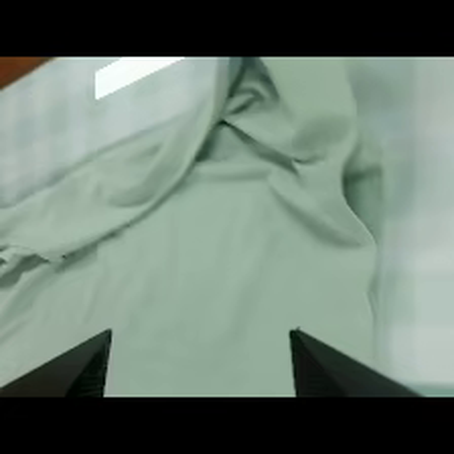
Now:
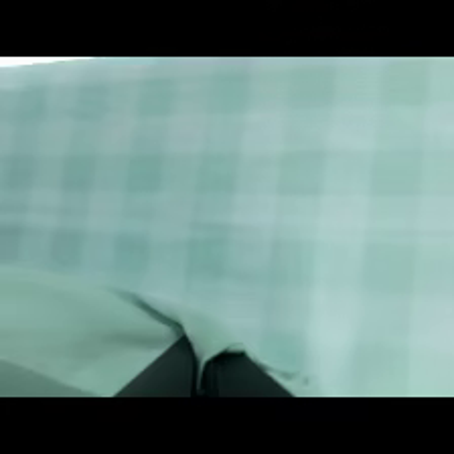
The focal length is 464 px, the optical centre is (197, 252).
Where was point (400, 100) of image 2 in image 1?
out of view
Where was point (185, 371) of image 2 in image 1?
on the gripper
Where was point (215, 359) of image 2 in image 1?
on the gripper
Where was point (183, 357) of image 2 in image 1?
on the gripper
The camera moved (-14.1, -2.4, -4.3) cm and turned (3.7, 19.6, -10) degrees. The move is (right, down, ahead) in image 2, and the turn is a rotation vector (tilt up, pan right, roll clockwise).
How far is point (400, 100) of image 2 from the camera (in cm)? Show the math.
Same point in image 1: out of view, so can't triangulate
Depth ~ 39.7 cm
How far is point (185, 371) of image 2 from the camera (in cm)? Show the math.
Same point in image 1: it moves with the camera, so can't triangulate
Depth ~ 15.1 cm
